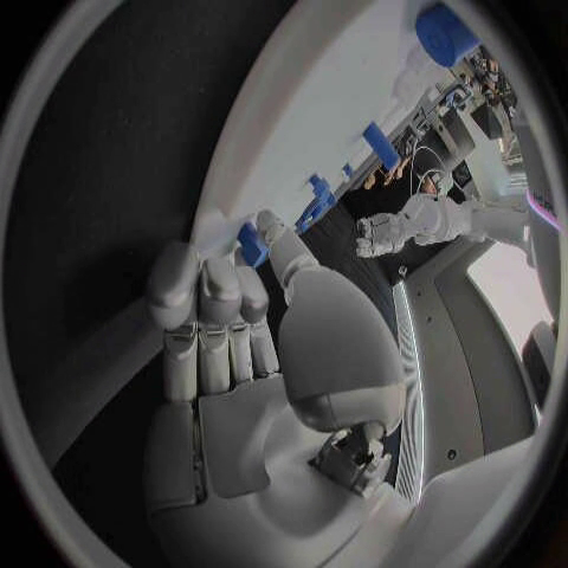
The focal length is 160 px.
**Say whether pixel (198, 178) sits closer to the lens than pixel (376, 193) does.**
Yep.

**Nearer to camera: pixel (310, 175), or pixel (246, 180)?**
Pixel (246, 180).

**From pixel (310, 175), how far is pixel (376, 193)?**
Roughly 291.0 centimeters.

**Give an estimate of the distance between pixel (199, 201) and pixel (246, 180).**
Roughly 3.3 centimeters.

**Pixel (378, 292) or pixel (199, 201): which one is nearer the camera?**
Pixel (199, 201).

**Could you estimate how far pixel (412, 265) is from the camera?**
Roughly 239.0 centimeters.

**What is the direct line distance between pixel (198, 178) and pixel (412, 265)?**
Roughly 346.3 centimeters.

